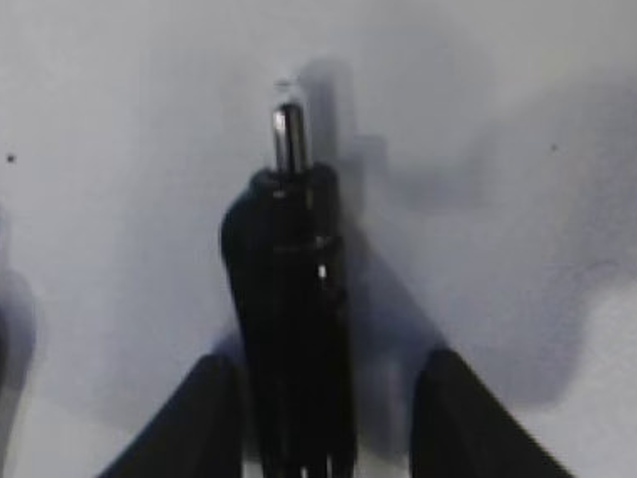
- Quick one: lateral offset from the jaws to the black pen at 302,389? Reply in plain English.
- Close to 0.1 inches left.
